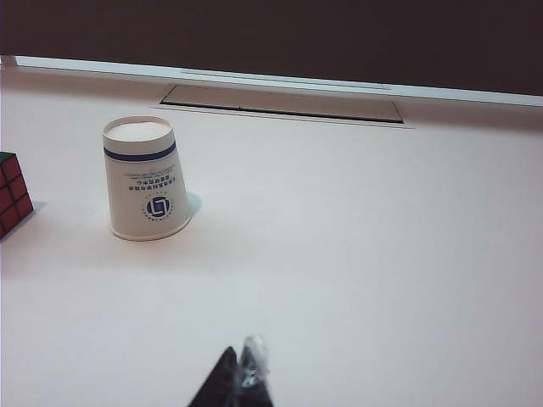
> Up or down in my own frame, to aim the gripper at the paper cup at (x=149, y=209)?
down
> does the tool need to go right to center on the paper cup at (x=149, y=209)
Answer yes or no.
No
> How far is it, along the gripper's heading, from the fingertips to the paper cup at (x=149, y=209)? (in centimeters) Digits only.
20.2
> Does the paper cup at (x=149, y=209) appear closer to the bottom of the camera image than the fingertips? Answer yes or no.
No
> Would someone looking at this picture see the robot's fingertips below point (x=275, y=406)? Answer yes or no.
No
